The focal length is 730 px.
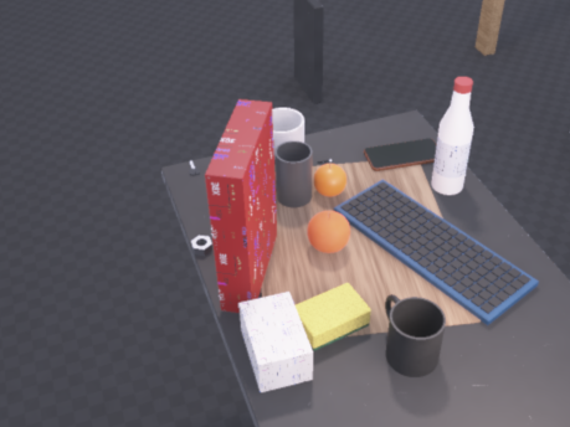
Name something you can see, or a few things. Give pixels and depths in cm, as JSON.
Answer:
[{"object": "keyboard", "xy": [437, 251], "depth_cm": 125.1}, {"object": "mug", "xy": [416, 324], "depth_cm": 111.5}, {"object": "box", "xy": [242, 202], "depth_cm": 101.8}]

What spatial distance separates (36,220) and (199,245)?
1161mm

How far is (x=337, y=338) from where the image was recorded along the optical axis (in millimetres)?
1129

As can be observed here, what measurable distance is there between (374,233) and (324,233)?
0.109 meters

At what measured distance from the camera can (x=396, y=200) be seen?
1358mm

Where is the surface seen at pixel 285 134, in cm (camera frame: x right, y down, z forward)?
(0.0, -14.8, 137.5)

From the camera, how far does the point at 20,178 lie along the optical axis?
8.003 ft

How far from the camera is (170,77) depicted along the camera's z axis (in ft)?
9.524

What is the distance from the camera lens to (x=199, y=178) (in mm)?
1445

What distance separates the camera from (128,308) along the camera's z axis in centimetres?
199.8

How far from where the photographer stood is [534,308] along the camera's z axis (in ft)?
3.852

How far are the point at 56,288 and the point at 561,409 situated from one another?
1.458m

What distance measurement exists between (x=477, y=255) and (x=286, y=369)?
0.413 m

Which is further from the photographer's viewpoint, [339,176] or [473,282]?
[339,176]

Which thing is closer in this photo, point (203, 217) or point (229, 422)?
point (203, 217)

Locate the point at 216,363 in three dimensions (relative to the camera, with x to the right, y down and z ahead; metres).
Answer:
(-0.173, 0.379, 1.854)

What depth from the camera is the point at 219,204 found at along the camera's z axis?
40.50 inches
